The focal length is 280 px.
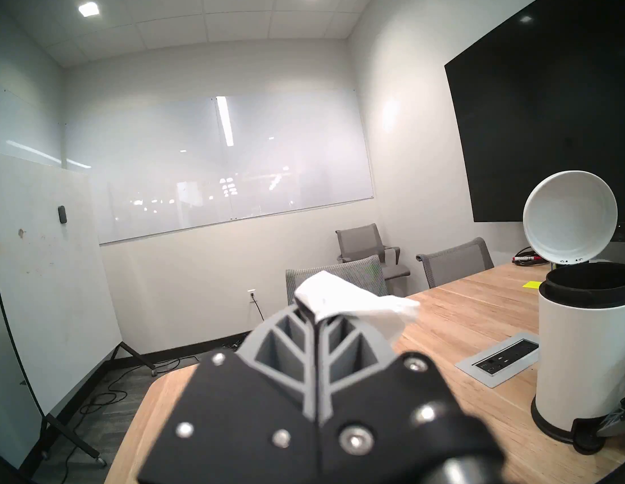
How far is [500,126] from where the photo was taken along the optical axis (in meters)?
1.236

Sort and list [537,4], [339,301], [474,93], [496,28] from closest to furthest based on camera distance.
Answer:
1. [339,301]
2. [537,4]
3. [496,28]
4. [474,93]

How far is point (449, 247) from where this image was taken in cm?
199.9

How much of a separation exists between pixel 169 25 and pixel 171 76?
18.94 inches

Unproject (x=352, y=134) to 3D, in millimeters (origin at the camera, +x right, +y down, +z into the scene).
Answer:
(433, -1155, 2886)

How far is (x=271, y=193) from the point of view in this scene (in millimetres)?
2723

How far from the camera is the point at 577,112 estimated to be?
845 mm

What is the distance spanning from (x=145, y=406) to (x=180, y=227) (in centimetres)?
212.3

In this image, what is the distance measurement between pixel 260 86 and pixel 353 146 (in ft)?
3.757

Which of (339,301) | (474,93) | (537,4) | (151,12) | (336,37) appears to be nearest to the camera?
(339,301)

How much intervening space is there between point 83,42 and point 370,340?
10.878 ft

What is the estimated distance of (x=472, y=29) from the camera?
1.325m

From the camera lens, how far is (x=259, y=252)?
271.4 centimetres

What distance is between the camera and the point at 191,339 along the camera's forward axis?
2.607m

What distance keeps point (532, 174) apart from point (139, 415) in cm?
171.0

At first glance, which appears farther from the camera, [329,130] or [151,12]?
[329,130]

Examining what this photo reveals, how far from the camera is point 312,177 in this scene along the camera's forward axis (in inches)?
110.57

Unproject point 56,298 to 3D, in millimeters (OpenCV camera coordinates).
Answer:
(-1670, 378, 1549)

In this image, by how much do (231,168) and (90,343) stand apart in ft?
6.199

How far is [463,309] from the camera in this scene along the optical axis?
0.919 metres

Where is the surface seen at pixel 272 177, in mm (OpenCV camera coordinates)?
(-396, -641, 2718)

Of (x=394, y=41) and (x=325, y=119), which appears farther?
(x=325, y=119)

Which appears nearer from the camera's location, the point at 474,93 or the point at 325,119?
the point at 474,93
